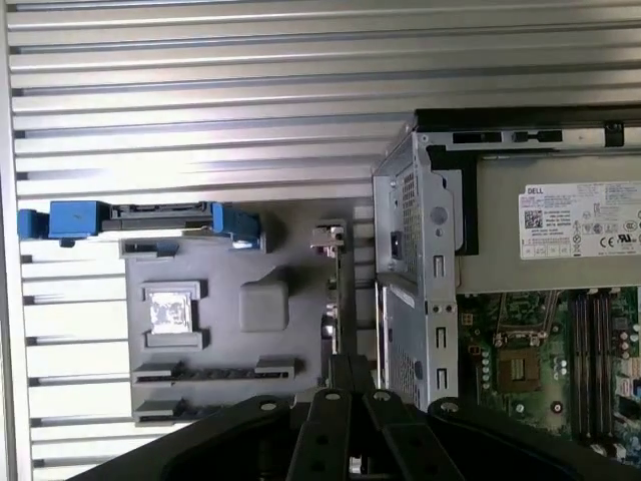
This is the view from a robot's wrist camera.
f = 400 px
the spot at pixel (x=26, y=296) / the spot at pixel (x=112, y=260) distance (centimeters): 9.2
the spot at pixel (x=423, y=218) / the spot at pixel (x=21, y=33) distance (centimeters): 42.1
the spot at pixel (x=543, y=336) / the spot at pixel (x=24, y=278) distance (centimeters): 49.4
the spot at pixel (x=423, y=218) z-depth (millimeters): 209
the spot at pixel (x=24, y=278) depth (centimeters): 37.7
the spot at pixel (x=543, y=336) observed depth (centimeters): 36.4
